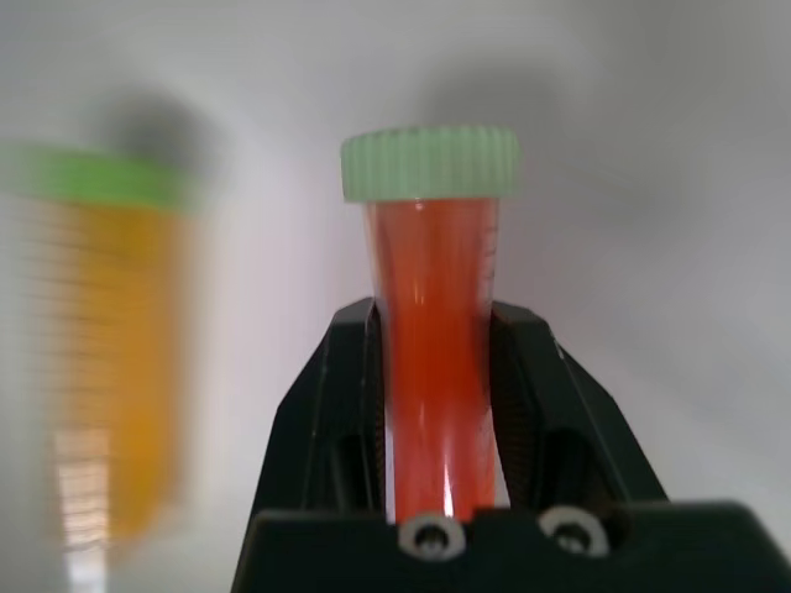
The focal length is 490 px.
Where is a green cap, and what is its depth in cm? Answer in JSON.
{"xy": [454, 161], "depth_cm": 7.7}
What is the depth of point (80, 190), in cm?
12.0
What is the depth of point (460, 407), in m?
0.092
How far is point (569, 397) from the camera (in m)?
0.068
